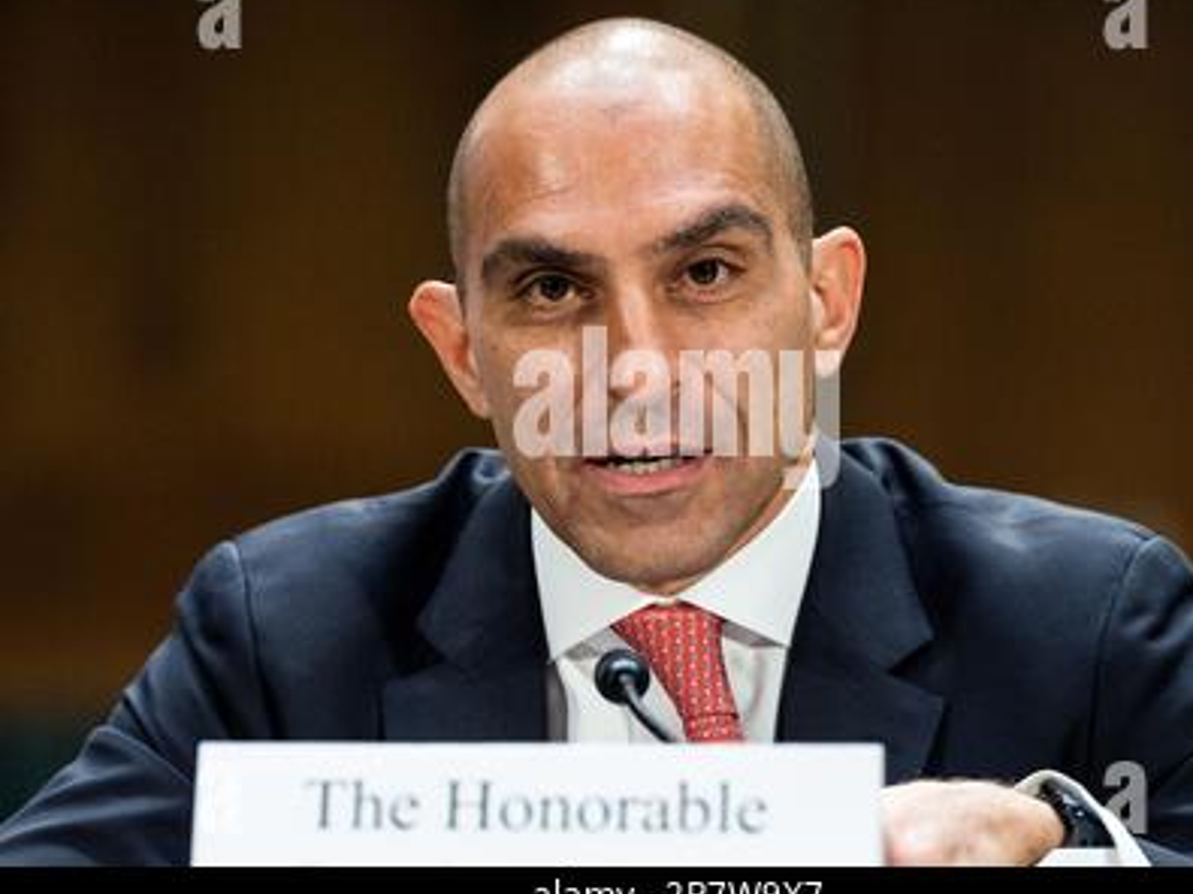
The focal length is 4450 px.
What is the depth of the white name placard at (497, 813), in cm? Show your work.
Opposite edges: (192, 804), (879, 804)
Real size across the line of sight ≈ 23.8 cm
Apparent size = 879 - 192 = 687 px
Distance = focal length * real size / apparent size = 4450 * 23.8 / 687 = 154.2 cm
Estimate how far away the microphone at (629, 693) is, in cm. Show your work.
Opposite edges: (623, 648), (660, 742)
Real size across the line of sight ≈ 3.8 cm
Apparent size = sqrt((660 - 623)^2 + (742 - 648)^2) = 101 px
Distance = focal length * real size / apparent size = 4450 * 3.8 / 101 = 167.4 cm
